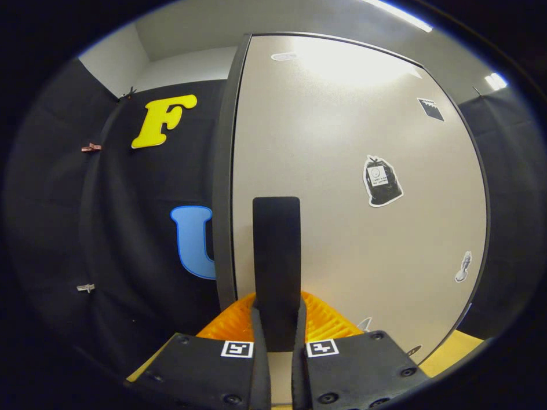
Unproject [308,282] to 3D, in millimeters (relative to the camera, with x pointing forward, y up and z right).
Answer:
(148, -76, 30)

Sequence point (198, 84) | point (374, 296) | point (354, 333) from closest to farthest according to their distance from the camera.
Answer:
point (354, 333) < point (374, 296) < point (198, 84)

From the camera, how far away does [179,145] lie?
642mm

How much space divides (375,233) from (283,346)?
0.435ft

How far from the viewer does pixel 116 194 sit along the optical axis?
0.553 m

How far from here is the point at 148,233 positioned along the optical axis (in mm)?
553

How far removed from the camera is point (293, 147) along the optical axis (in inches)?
6.41

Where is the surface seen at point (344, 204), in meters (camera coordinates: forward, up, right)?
(0.156, 0.000, 0.062)

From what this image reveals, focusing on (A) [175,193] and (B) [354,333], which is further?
(A) [175,193]

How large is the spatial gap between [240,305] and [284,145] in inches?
6.08

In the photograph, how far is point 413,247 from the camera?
14.8 centimetres

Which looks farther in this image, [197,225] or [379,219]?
[197,225]

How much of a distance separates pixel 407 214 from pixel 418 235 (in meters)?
0.030

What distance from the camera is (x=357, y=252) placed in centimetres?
15.0

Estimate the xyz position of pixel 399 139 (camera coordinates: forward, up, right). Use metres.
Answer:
(0.161, 0.083, 0.139)

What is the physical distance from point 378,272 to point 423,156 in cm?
15.7

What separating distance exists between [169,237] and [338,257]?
58.7cm

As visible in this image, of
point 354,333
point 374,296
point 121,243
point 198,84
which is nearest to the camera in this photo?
point 354,333

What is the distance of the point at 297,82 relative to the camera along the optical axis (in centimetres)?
17.4

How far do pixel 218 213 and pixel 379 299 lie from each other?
0.186 metres

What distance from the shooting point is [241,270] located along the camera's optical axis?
0.153m

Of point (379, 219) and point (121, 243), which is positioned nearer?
point (379, 219)

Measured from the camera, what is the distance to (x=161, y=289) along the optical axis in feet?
1.681
